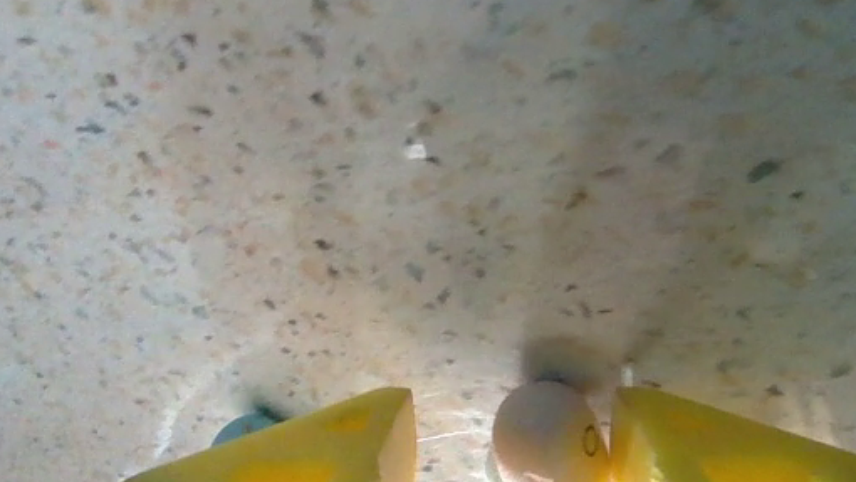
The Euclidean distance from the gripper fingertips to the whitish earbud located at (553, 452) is 0.01 metres.
